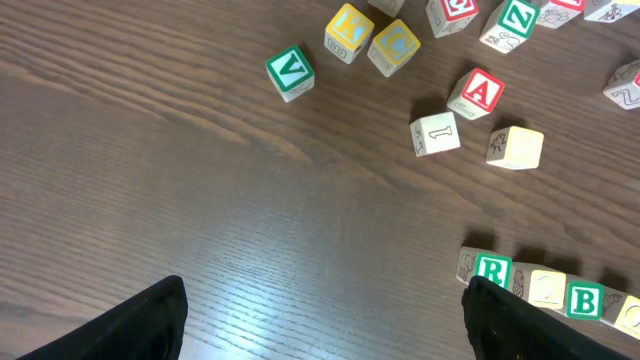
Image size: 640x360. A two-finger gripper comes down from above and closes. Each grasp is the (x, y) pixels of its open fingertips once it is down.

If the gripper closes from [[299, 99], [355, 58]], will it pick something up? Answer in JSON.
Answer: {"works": false, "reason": "finger_hits_object"}

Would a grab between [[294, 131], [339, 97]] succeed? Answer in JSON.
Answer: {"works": false, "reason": "misses"}

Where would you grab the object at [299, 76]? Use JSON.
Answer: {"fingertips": [[265, 94], [317, 63]]}

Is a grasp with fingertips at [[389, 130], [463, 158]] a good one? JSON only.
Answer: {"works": true}

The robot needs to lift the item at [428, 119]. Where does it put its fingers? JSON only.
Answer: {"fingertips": [[418, 109], [436, 165]]}

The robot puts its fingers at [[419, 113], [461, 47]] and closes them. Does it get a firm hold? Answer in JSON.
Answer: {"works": false, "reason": "slips"}

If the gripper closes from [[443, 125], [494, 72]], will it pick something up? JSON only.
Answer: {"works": false, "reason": "blocked"}

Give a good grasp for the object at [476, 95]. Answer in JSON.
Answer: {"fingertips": [[442, 83], [494, 112]]}

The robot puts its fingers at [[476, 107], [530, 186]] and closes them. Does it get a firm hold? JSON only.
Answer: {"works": false, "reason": "blocked"}

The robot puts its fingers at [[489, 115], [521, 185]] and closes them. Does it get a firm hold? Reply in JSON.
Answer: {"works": true}

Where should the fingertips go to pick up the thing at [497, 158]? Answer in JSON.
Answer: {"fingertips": [[470, 145], [542, 158]]}

